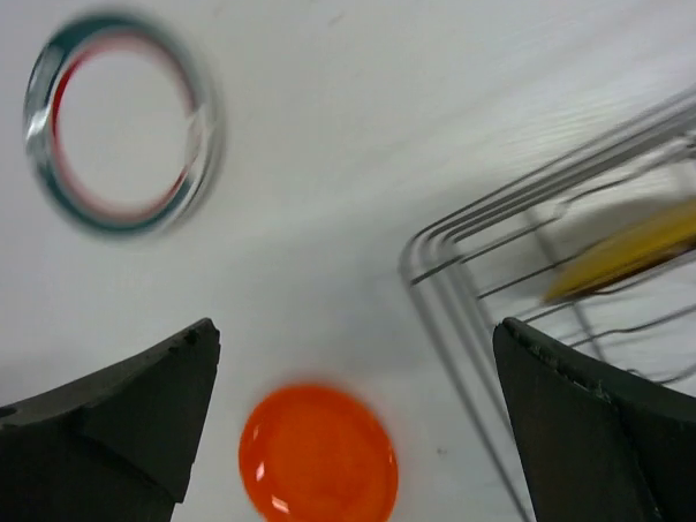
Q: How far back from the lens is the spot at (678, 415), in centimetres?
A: Roughly 7 cm.
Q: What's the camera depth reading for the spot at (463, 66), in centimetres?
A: Roughly 34 cm from the viewpoint.
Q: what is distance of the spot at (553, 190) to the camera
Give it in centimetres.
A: Around 33 cm.
